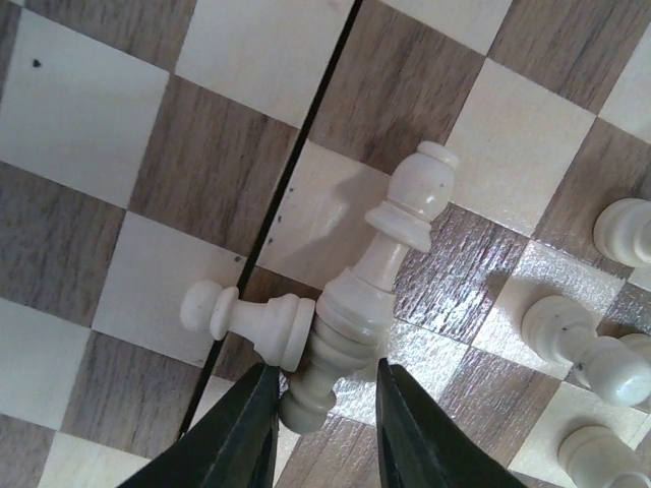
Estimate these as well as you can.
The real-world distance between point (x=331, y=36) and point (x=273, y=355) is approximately 2.6 in.
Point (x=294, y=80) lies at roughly 3.2 in from the camera.
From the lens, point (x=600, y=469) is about 4.0 in away.
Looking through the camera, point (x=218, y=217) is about 3.5 in away.
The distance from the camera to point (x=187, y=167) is 3.4 in.
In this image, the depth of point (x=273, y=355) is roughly 3.2 in.
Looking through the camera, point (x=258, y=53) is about 3.2 in away.
